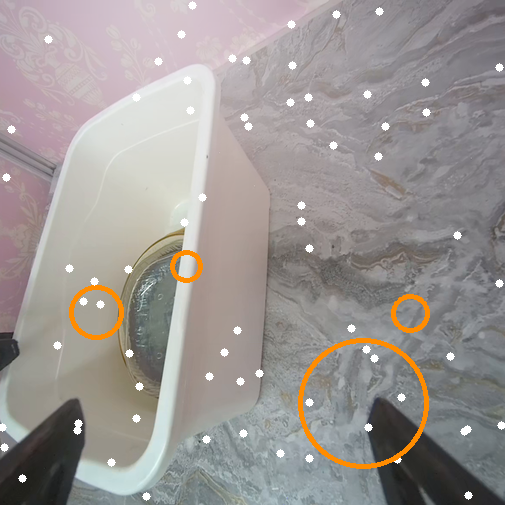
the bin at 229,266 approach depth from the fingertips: 7.1 inches
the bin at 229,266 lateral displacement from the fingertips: right by 0.2 inches
